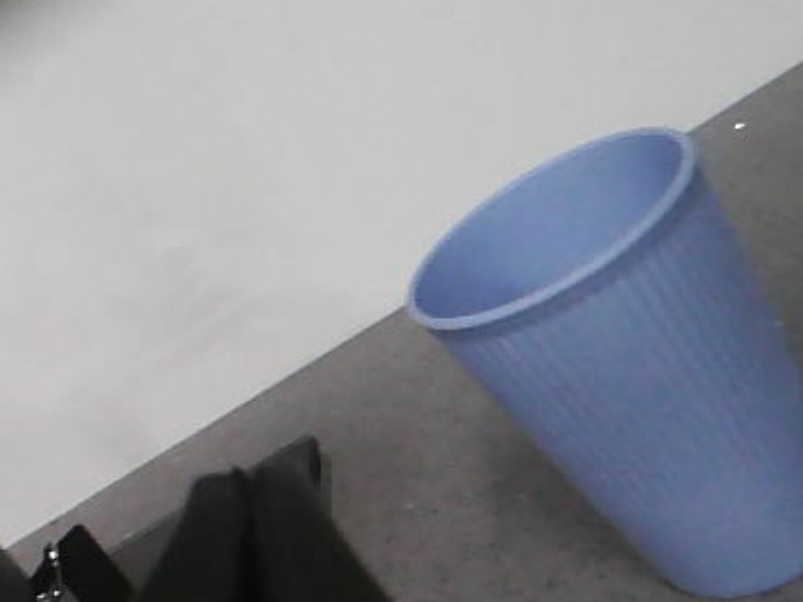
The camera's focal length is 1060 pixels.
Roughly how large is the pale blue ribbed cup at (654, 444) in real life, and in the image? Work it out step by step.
Actual size ≈ 12.3 cm
Edges: (527, 176), (726, 596)
Size in the image = √((726 - 527)² + (596 - 176)²) = 465 px
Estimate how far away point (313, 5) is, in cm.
53.5
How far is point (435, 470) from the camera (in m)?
0.43
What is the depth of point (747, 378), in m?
0.25
